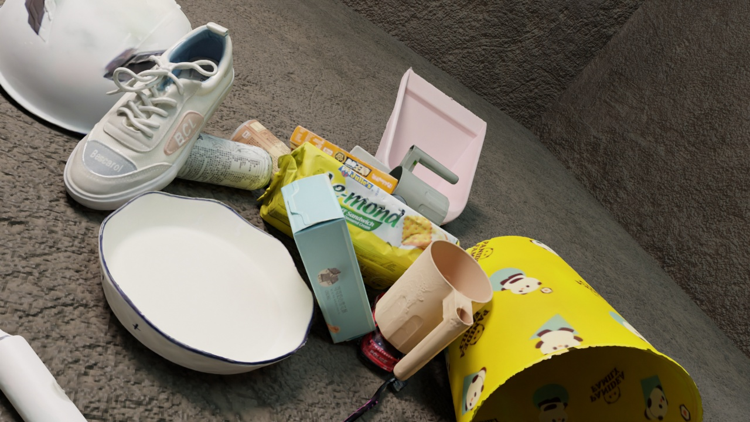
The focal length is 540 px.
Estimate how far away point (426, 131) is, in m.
0.983
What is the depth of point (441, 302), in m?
0.518
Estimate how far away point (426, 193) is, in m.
0.867
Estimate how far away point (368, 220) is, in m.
0.622
